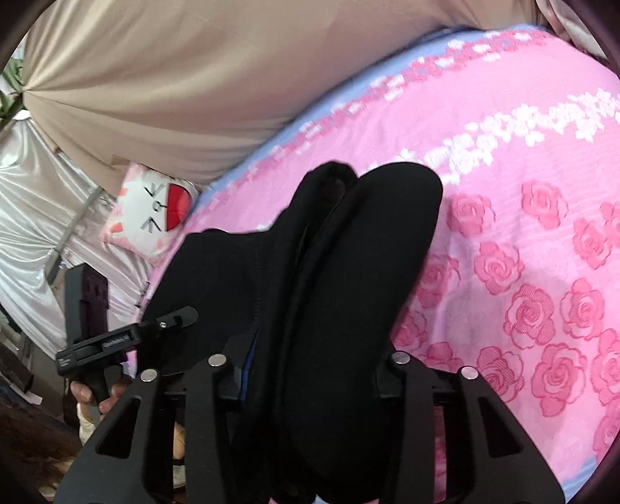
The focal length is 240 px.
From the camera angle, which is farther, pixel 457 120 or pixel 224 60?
pixel 224 60

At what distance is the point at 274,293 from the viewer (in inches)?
3.90

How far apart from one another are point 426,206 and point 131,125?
84.1 centimetres

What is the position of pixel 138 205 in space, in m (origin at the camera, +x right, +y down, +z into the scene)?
(-0.649, -0.178, 0.731)

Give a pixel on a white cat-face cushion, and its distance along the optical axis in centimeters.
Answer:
[155, 213], 76.0 centimeters

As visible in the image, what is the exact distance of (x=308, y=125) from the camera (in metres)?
0.48

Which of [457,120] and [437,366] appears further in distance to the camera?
[457,120]

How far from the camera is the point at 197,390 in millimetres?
61

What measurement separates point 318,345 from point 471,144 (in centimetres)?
19.7

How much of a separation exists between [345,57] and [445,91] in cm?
25.9

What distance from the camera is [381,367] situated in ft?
0.26

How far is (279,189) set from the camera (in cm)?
37.1

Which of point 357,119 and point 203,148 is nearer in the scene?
point 357,119

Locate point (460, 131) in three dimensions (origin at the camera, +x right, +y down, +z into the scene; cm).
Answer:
(14.3, -11.4, 17.1)

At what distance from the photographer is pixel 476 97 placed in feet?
0.58

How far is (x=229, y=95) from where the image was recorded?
1.433ft

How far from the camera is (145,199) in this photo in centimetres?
73.9

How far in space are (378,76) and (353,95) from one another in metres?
0.07

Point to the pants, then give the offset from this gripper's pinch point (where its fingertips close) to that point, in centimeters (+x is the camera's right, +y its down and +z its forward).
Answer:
(349, 252), offset (1.8, -3.6, -1.9)
